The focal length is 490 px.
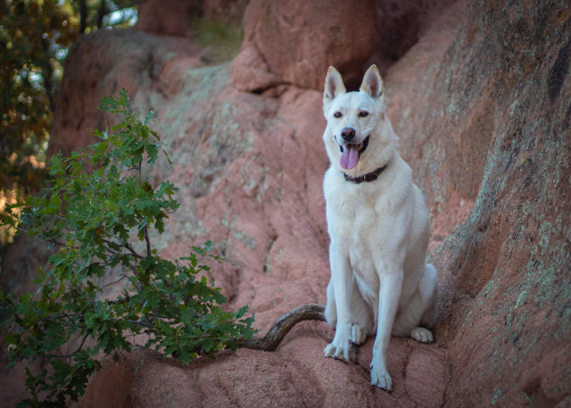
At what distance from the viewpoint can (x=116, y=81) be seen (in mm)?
8750

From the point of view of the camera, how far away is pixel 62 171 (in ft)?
12.1

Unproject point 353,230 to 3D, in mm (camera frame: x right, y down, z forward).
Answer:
(508, 199, 3635)

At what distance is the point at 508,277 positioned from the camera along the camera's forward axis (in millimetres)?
3342

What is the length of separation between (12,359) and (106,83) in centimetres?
643

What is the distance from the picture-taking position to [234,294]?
19.0 feet

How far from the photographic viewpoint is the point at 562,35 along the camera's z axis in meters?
3.64

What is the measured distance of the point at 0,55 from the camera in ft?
27.9

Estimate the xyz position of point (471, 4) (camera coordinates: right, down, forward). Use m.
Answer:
(2.20, -2.36, 5.79)

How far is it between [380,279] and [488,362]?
0.93 meters

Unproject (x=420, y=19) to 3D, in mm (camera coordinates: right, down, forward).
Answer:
(2137, -2920, 7723)

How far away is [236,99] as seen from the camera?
24.5 feet

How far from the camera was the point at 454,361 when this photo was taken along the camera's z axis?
11.8 ft

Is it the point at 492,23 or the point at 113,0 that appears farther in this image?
the point at 113,0

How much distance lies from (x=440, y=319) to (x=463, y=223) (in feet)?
3.34

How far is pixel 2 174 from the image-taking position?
9.19 meters

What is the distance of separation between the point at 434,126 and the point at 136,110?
5284 millimetres

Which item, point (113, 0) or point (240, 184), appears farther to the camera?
point (113, 0)

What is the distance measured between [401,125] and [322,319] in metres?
3.46

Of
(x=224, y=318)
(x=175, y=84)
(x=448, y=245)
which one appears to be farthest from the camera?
(x=175, y=84)

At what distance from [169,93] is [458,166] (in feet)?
17.3

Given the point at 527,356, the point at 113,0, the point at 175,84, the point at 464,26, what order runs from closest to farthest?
the point at 527,356
the point at 464,26
the point at 175,84
the point at 113,0
